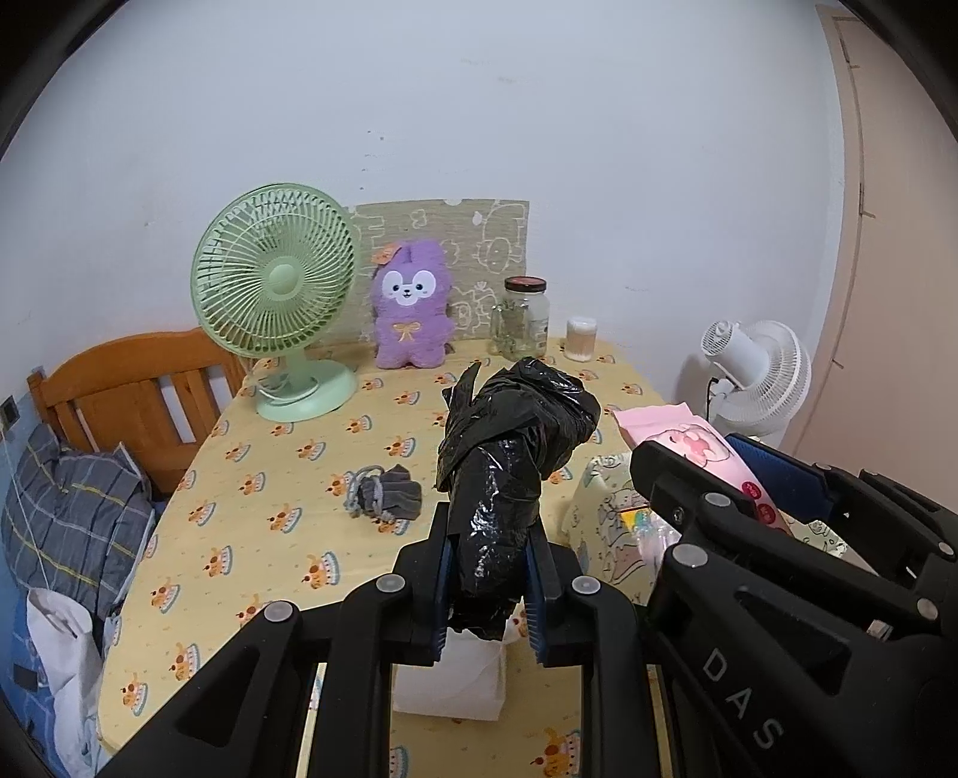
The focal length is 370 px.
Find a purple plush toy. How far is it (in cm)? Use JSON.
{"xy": [411, 312], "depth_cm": 57.2}
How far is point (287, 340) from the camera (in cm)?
40.2
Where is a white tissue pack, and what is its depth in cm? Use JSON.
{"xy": [449, 677], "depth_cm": 19.6}
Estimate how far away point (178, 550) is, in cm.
27.2
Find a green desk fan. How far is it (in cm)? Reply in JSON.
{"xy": [276, 294], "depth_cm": 34.9}
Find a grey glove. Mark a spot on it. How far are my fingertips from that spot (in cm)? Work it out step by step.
Where the fingertips would meet: at (482, 514), depth ≈ 13.1 cm
Grey glove: at (384, 491), depth ≈ 32.8 cm
Ahead = object depth - fingertip depth = 32.8 - 13.1 = 19.7 cm
Right of the fingertips ≈ -9.1 cm
Down from the fingertips ≈ 3.3 cm
Straight-line distance = √(ahead² + right² + down²) = √(19.7² + (-9.1)² + 3.3²) = 21.9 cm
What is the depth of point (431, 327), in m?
0.59
